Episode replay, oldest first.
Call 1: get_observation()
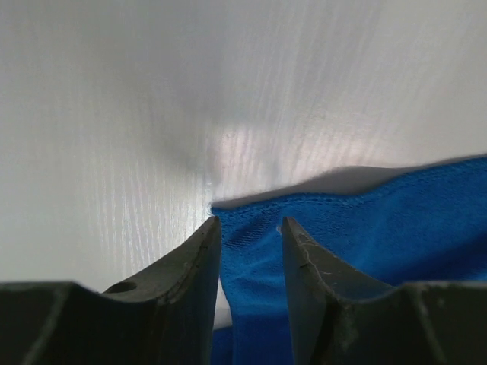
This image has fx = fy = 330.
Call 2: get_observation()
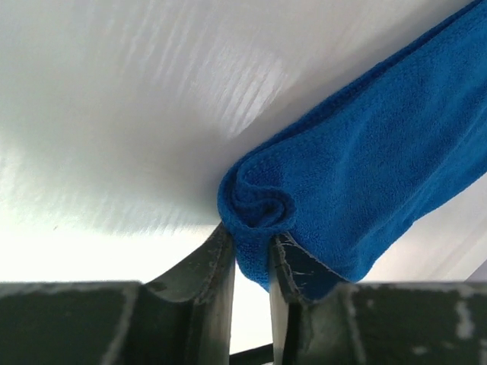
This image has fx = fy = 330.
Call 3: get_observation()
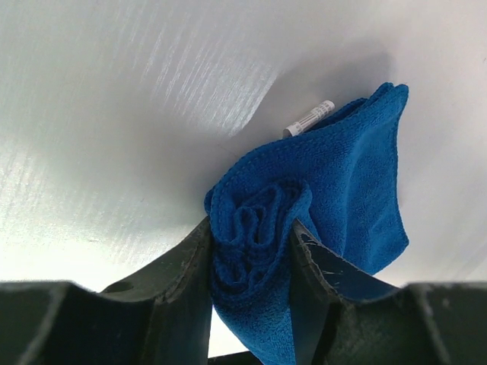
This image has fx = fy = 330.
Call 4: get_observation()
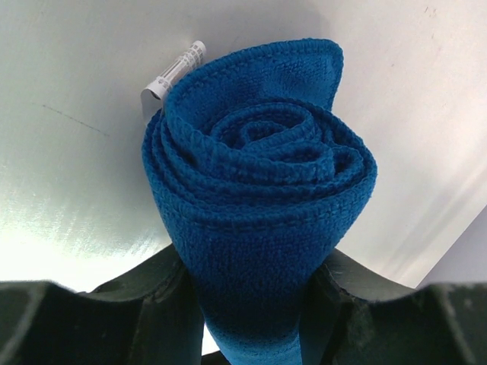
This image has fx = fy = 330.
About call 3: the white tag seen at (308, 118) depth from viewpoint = 15 cm
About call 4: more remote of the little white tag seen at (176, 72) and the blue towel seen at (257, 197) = the little white tag
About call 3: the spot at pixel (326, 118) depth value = 15 cm
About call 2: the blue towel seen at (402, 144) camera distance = 17 cm
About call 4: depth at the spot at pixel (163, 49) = 10 cm
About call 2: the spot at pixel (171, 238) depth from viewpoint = 14 cm
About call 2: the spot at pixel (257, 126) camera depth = 13 cm
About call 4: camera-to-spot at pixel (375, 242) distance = 34 cm
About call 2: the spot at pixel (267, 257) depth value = 13 cm
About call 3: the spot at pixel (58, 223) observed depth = 12 cm
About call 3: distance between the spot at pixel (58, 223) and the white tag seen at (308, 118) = 11 cm
